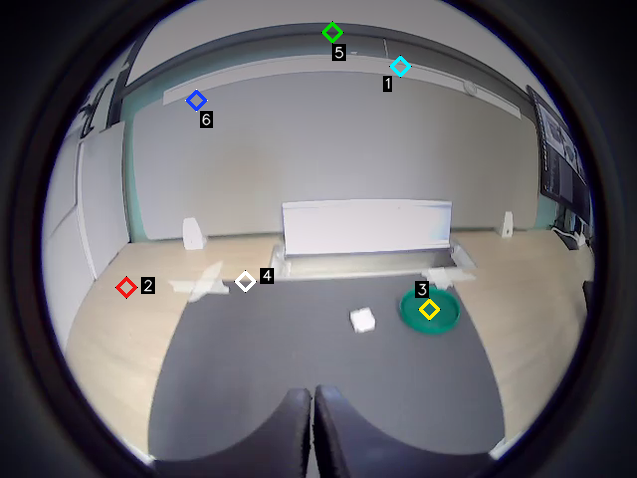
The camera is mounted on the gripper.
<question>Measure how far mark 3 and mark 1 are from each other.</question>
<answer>40.0 cm</answer>
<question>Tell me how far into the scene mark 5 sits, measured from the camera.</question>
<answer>32.7 cm</answer>
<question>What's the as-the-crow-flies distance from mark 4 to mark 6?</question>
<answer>33.9 cm</answer>
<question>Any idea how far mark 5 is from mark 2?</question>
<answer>60.5 cm</answer>
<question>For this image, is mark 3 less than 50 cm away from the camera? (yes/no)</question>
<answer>yes</answer>
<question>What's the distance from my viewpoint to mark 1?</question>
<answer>36.0 cm</answer>
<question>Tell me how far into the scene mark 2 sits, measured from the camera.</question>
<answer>38.8 cm</answer>
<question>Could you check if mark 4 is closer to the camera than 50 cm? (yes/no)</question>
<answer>yes</answer>
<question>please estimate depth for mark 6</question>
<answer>37.9 cm</answer>
